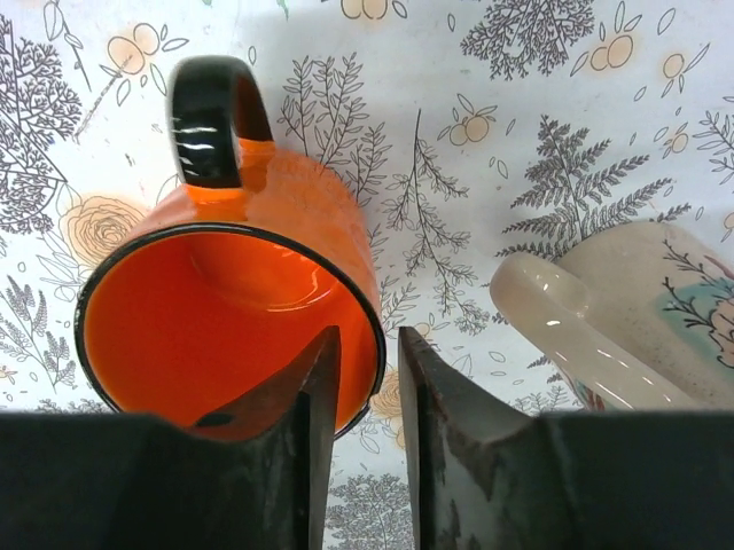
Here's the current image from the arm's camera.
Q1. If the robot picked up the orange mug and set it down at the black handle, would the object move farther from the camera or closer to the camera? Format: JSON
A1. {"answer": "closer"}

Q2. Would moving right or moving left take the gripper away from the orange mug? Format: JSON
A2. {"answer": "right"}

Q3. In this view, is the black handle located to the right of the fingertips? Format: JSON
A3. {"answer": false}

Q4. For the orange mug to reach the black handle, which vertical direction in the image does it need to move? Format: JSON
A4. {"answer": "up"}

